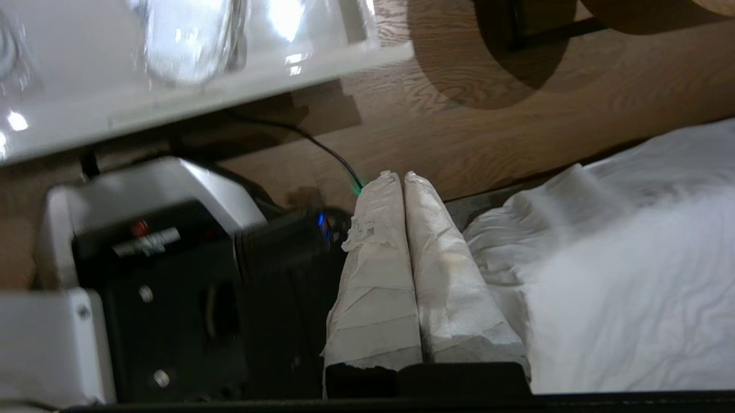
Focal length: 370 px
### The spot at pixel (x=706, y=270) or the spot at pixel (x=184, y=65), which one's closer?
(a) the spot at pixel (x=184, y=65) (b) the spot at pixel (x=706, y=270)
a

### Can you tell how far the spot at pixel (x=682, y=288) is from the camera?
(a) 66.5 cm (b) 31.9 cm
a

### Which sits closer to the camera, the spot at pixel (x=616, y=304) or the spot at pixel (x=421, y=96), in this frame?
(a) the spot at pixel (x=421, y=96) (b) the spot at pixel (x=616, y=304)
b

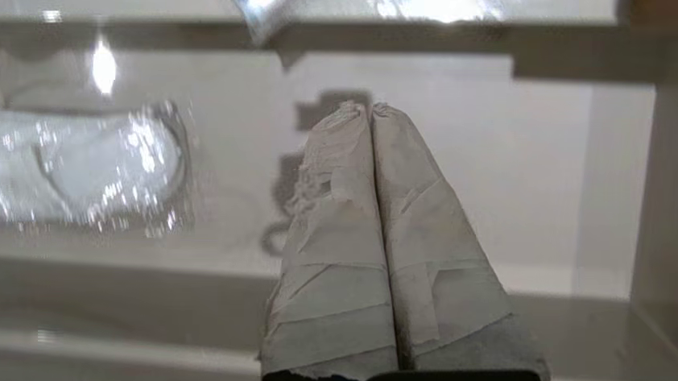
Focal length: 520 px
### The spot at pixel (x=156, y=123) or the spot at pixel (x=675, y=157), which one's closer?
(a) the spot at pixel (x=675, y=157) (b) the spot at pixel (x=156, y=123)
a

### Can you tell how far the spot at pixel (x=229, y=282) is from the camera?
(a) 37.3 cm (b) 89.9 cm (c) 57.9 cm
c

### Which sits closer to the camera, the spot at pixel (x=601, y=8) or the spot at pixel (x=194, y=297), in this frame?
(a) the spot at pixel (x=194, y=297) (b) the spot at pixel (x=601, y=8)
b

